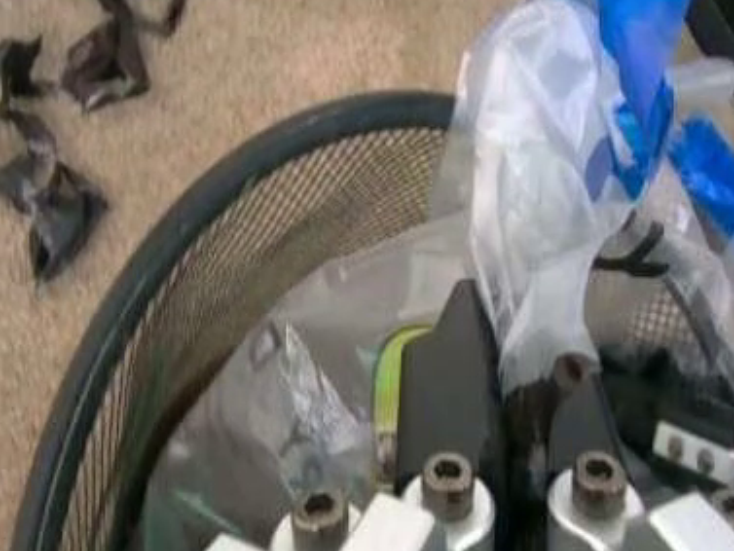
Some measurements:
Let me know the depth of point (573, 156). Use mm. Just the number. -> 135
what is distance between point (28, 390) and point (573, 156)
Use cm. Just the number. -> 37.0
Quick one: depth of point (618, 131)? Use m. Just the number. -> 0.140
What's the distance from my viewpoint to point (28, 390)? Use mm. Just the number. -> 400
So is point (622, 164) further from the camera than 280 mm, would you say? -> no
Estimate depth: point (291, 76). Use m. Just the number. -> 0.529
